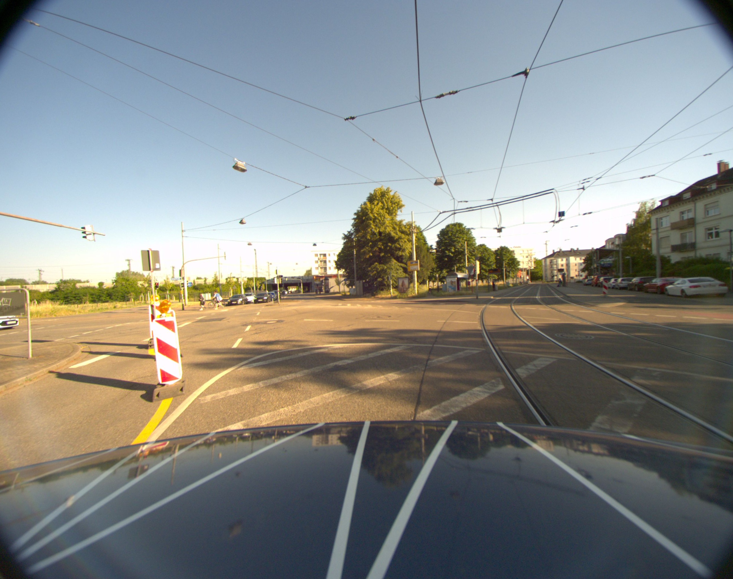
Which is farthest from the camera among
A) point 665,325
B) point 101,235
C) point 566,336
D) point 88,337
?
point 101,235

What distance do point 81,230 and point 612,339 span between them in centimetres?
2530

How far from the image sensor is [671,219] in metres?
43.2

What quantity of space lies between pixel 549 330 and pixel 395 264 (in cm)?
2914

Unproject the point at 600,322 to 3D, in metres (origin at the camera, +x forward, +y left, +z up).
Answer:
(9.31, -8.41, -1.10)

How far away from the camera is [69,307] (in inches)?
1137

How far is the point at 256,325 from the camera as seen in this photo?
467 inches

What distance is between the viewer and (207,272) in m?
49.3

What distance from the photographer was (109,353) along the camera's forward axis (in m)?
8.06

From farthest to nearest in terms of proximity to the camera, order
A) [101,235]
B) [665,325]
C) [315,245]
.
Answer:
[315,245] > [101,235] > [665,325]

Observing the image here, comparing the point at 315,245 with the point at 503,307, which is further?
the point at 315,245

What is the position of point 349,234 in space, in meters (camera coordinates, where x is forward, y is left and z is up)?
(39.75, 2.76, 8.89)

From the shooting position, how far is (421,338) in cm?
778

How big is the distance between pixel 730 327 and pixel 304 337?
1296 cm

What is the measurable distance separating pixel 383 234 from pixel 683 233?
48.4m

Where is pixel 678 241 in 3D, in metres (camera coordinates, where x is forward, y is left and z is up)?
(42.19, -50.91, 8.41)

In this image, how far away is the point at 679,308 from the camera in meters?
12.3

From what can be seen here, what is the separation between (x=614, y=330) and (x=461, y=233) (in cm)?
4380

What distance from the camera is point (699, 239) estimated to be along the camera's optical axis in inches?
1531

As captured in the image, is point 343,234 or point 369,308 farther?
point 343,234

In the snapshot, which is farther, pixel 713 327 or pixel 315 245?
pixel 315 245

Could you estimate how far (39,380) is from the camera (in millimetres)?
5362

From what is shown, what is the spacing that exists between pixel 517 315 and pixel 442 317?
353 centimetres
